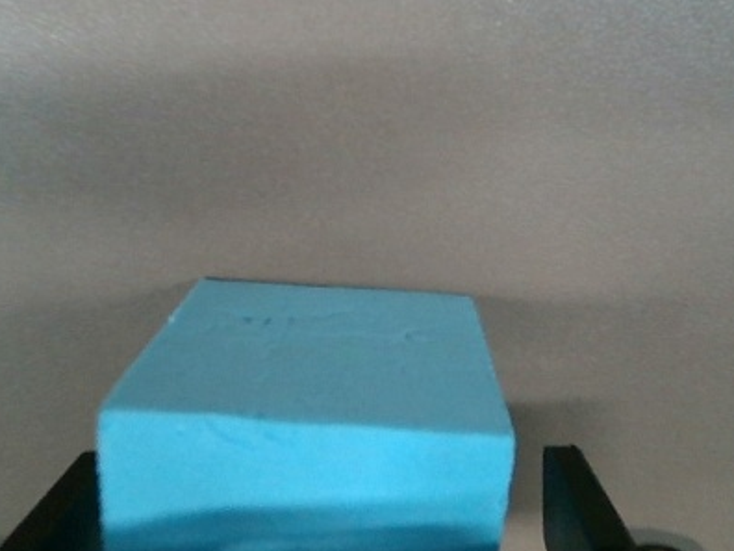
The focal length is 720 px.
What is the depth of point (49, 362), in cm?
16.3
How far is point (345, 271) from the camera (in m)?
0.16
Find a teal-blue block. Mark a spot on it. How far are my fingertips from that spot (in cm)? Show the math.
Where the fingertips would meet: pixel (333, 457), depth ≈ 16.4 cm
Teal-blue block: pixel (308, 438), depth ≈ 10.5 cm
Forward = object depth − fingertip depth = 10.5 − 16.4 = -5.9 cm
Right of the fingertips ≈ 0.0 cm
Down from the fingertips ≈ -2.4 cm
Straight-line distance = √(forward² + right² + down²) = √((-5.9)² + 0.0² + (-2.4)²) = 6.4 cm
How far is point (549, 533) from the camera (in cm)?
14.3
